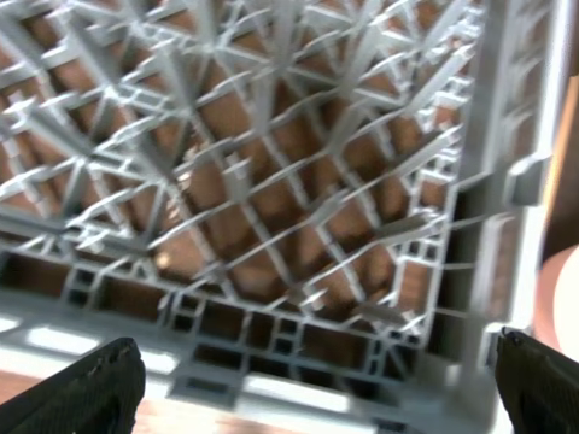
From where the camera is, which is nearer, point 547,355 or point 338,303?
point 547,355

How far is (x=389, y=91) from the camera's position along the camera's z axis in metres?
0.303

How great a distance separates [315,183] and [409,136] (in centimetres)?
8.6

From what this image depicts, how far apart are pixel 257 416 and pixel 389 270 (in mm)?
153

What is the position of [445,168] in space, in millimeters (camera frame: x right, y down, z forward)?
(122, -38, 299)

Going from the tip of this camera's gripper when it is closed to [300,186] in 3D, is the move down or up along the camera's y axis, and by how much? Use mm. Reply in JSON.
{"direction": "up", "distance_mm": 56}

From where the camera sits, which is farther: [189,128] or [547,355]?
[189,128]

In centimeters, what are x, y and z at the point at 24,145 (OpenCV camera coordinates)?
(-18.2, -4.9, 27.9)

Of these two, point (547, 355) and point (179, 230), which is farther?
point (179, 230)

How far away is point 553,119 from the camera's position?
213 millimetres

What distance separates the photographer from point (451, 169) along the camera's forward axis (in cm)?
29.3

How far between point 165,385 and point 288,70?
0.732 ft

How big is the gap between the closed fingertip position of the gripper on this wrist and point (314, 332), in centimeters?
18.3

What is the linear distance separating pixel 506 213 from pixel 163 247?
0.221 m

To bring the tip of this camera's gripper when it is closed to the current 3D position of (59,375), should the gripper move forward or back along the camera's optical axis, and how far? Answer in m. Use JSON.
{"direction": "back", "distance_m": 0.021}

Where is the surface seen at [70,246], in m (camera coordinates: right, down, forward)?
(-0.140, 0.019, 0.260)

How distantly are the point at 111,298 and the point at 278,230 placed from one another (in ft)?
0.390

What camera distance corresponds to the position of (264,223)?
0.282 metres

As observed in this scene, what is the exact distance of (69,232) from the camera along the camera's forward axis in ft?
0.855

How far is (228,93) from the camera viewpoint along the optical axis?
0.956 ft

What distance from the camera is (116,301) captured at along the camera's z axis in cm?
26.6

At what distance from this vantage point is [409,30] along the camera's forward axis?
1.003 feet

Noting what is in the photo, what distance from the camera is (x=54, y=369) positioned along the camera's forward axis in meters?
0.169

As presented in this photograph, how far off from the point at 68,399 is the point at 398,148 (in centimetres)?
27.5

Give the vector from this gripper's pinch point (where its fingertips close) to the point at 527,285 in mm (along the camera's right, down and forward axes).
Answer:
(120, 2, 102)
